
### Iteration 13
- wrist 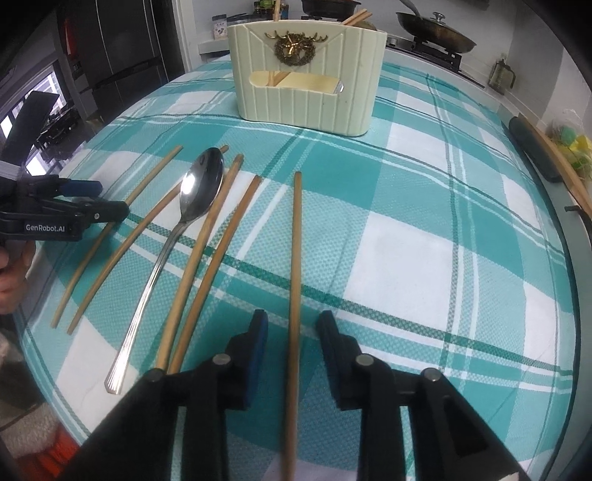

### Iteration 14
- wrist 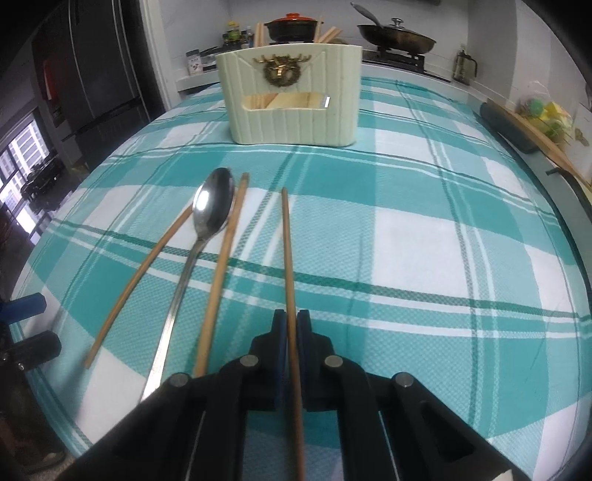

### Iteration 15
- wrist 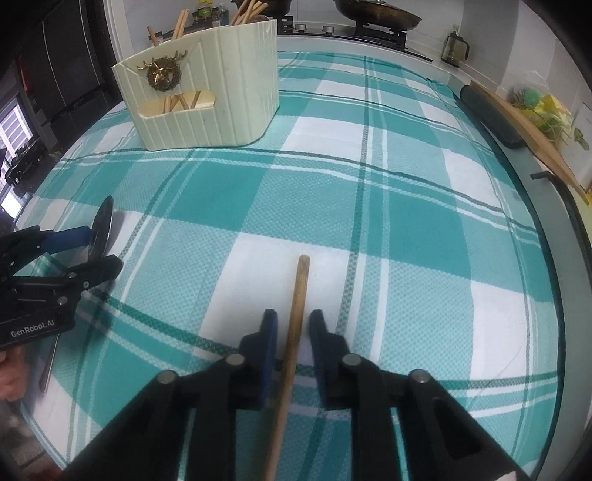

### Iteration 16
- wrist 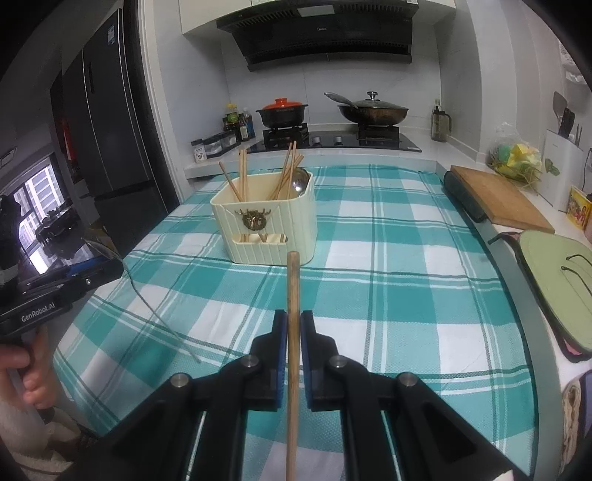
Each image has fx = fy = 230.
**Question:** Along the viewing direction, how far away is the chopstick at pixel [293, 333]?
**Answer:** ~11.7 cm

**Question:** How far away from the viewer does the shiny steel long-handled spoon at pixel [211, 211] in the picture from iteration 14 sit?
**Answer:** ~16.5 cm

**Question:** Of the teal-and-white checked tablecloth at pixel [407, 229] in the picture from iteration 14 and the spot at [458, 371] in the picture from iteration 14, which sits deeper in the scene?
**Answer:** the teal-and-white checked tablecloth at pixel [407, 229] in the picture from iteration 14

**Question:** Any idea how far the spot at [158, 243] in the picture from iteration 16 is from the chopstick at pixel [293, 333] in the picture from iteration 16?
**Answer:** ~53.8 cm

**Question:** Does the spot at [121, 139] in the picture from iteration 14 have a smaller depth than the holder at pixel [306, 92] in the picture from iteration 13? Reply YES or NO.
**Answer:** NO

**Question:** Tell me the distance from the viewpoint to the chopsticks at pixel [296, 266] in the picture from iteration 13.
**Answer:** ~14.2 cm

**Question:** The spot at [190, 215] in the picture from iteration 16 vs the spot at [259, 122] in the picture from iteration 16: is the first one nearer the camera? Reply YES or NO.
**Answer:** YES

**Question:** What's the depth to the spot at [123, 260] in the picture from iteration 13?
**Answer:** ~14.4 cm

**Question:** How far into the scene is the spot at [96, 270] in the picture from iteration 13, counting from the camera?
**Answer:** ~13.9 cm

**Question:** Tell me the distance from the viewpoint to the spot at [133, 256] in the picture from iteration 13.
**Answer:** ~14.6 cm

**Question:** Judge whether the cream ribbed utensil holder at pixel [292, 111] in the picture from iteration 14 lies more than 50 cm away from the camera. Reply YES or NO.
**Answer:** NO

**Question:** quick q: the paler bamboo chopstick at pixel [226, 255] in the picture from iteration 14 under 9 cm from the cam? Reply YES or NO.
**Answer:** NO

